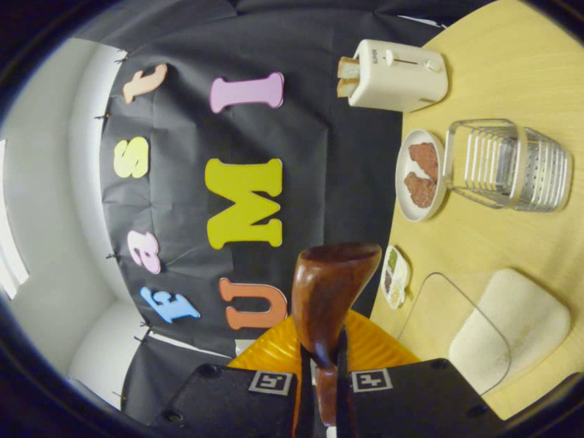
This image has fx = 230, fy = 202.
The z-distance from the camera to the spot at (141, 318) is 1079 mm.
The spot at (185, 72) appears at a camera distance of 712 mm.
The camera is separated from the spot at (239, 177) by 828 mm.
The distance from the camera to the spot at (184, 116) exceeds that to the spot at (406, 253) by 264 mm.
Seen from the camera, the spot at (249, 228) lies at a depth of 876 mm.
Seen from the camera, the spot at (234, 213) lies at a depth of 866 mm.
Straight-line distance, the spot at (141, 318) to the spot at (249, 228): 1091 mm.
